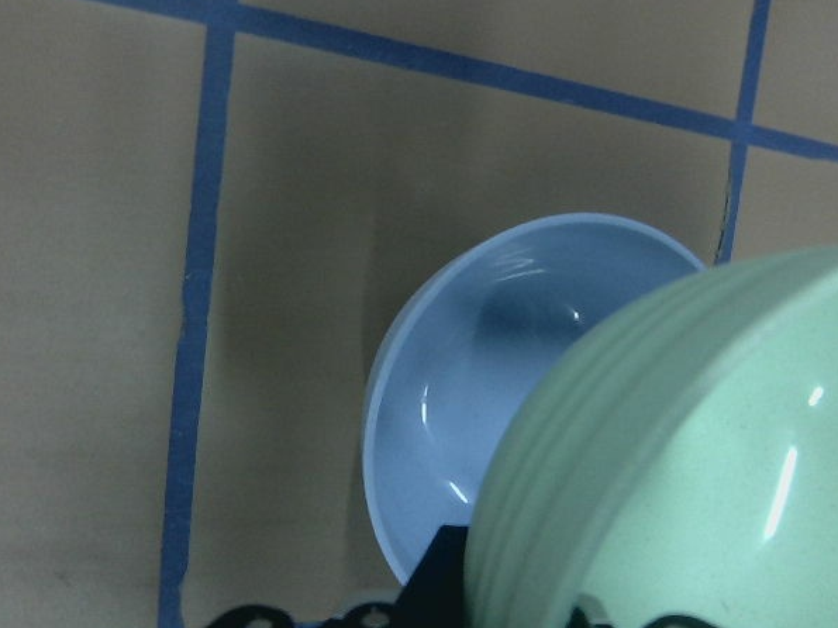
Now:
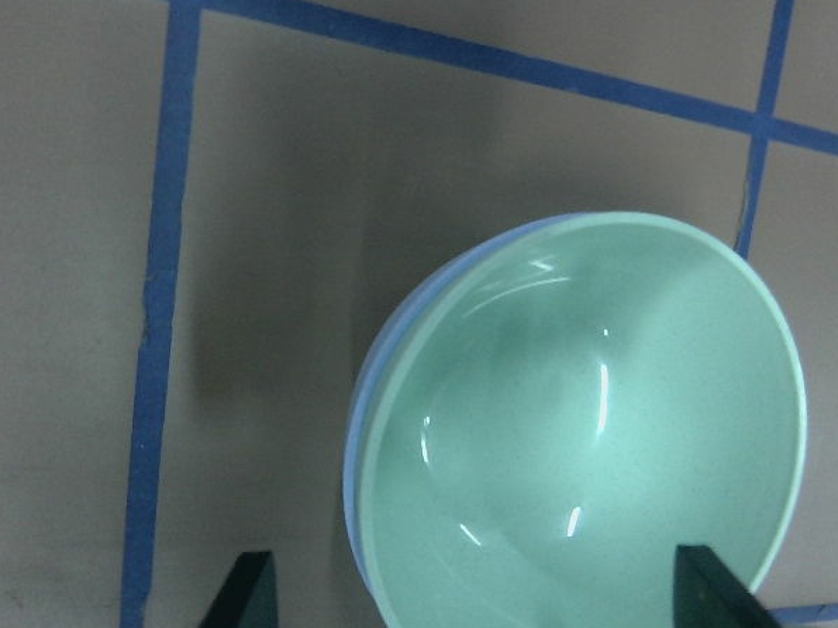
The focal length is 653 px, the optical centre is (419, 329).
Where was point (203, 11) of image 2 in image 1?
[237, 34]
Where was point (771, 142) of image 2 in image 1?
[750, 148]
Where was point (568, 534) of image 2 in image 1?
hidden
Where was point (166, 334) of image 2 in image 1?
[202, 328]
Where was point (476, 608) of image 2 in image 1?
hidden
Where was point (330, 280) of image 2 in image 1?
[350, 278]
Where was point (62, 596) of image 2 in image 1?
[106, 575]
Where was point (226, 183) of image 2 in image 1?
[256, 190]
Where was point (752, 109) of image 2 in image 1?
[732, 117]
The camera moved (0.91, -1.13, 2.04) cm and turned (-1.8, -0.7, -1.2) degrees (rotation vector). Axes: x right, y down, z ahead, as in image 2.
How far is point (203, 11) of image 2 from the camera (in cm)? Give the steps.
Same point in image 1: (237, 34)
Lens distortion: small
Corrected for the turn = (237, 34) rotated by (1.8, 0.7, 1.2) degrees = (249, 6)
Disparity in x = 249 − 203 = 46 px
Pixels from centre = 249 − 419 = -170 px
Depth = (focal length × move right − pixels from centre × move ahead) ÷ disparity = (653 × 0.91 − (-170) × 2.04) ÷ 46 = (594.23 − (-346.8)) ÷ 46 = 941.03 ÷ 46 = 20.5 cm
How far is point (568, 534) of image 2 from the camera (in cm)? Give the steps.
Same point in image 1: hidden, so can't triangulate
Depth by eye ≈ 25.6 cm
